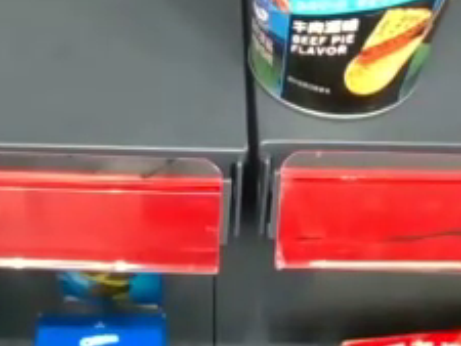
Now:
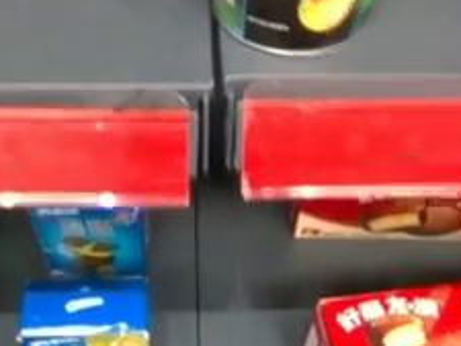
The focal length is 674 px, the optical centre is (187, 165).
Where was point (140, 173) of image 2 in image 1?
[169, 240]
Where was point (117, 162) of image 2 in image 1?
[145, 228]
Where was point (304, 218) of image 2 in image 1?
hidden
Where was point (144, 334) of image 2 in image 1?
out of view
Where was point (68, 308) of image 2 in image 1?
[82, 344]
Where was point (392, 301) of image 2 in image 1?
[418, 345]
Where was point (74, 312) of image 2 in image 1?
out of view
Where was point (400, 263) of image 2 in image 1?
[424, 298]
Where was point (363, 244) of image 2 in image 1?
[386, 278]
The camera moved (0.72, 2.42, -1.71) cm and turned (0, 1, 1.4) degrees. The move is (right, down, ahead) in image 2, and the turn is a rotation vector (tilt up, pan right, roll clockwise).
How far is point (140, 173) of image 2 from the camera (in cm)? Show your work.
Same point in image 1: (169, 240)
Lens distortion: small
Corrected for the turn = (169, 240) rotated by (0, -1, -1.4) degrees = (159, 241)
Parallax in y = 241 - 173 = 68 px
Pixels from centre = 241 - 165 = 76 px
Depth = (focal length * move down - pixels from centre * move ahead) / parallax = (674 * 2.42 - 76 * (-1.71)) / 68 = (1631.08 - (-129.96)) / 68 = 1761.04 / 68 = 25.9 cm
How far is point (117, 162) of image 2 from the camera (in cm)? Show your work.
Same point in image 1: (145, 228)
Lens distortion: small
Corrected for the turn = (145, 228) rotated by (0, -1, -1.4) degrees = (135, 229)
Parallax in y = 229 - 162 = 67 px
Pixels from centre = 229 - 165 = 64 px
Depth = (focal length * move down - pixels from centre * move ahead) / parallax = (674 * 2.42 - 64 * (-1.71)) / 67 = (1631.08 - (-109.44)) / 67 = 1740.52 / 67 = 26.0 cm
